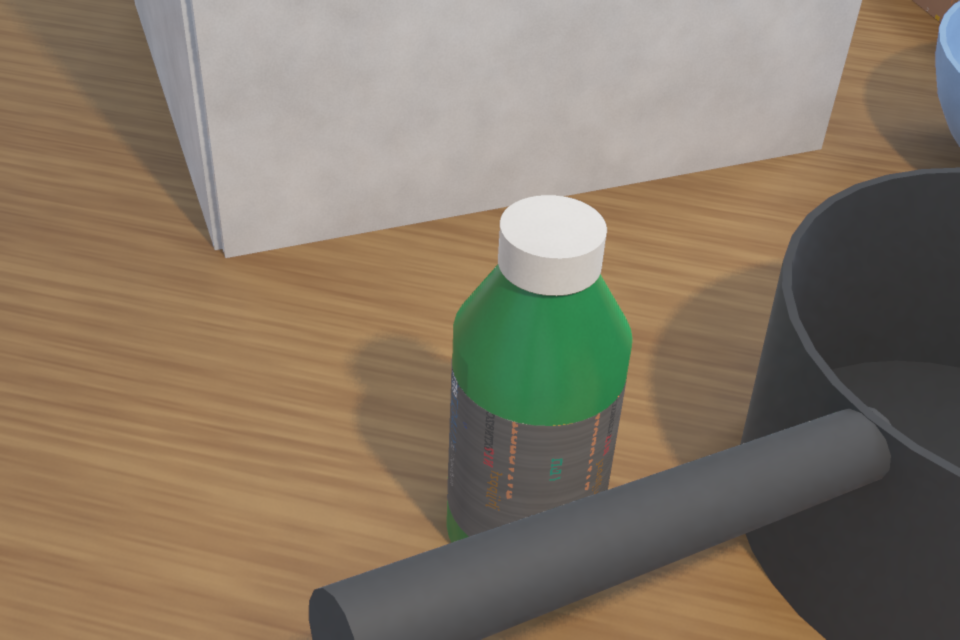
- whats closer to the camera the bottle near (536, 371) or the spot at pixel (501, 546)
A) the bottle near (536, 371)
B) the spot at pixel (501, 546)
- B
- I'd like the distance from the camera to the spot at pixel (854, 216).
A) 181.1 centimetres
B) 86.8 centimetres
C) 377.8 centimetres
D) 41.6 centimetres
- D
- How do the spot at pixel (757, 111) and the spot at pixel (565, 466) compare, which is closer to the camera?
A) the spot at pixel (565, 466)
B) the spot at pixel (757, 111)
- A
- How far off is the spot at pixel (768, 369) from whoever took this picture?
A) 37.7 centimetres
B) 69.8 centimetres
- A
- Depth check: is the spot at pixel (672, 306) in front of the spot at pixel (407, 602) from the camera's point of view?
A) No
B) Yes
- A
